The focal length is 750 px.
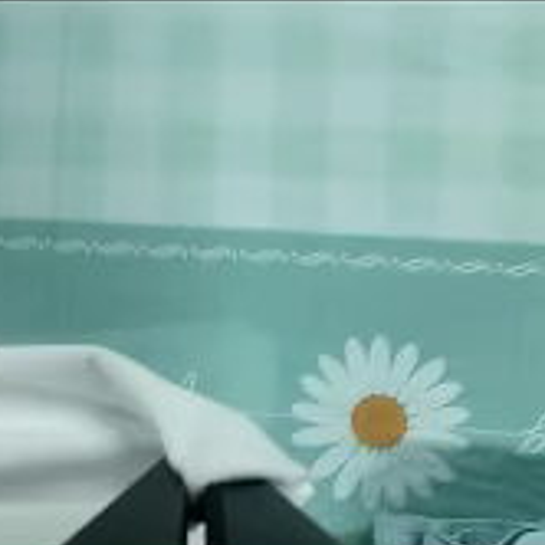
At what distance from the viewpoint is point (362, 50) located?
1.876 ft

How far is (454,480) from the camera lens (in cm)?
54.5

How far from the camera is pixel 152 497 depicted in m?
0.152

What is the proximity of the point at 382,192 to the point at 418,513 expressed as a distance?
232mm

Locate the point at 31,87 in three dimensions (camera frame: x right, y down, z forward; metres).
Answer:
(-0.180, -0.139, 0.555)

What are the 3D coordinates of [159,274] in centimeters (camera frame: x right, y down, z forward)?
(-8.2, 0.1, 54.5)

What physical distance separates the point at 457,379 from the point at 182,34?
1.058ft

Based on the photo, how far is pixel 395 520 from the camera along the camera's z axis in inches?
20.91

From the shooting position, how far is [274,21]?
22.50 inches

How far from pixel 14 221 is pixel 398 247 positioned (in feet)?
0.921

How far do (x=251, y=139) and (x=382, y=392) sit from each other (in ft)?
0.677

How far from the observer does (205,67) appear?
1.851 feet

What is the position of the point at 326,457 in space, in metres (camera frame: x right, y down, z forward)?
(0.039, 0.133, 0.540)

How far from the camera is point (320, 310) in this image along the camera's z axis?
54.7 centimetres

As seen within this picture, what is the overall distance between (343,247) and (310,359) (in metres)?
0.084

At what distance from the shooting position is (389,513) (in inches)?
21.22

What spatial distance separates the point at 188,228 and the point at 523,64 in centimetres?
26.6

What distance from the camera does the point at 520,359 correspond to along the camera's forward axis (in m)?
0.552
